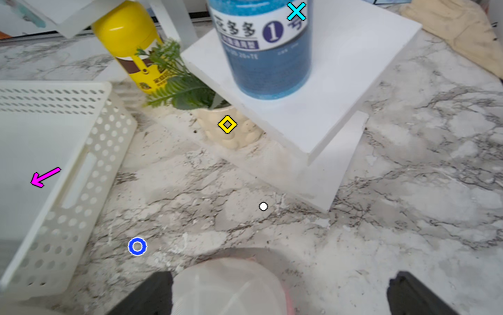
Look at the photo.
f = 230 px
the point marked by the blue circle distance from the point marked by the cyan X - 31.4 cm
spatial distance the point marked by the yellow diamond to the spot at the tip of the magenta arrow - 32.7 cm
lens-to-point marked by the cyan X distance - 12.0 cm
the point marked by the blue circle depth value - 31.7 cm
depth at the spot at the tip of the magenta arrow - 39.0 cm
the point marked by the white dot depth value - 30.7 cm
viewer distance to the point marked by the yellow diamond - 28.3 cm
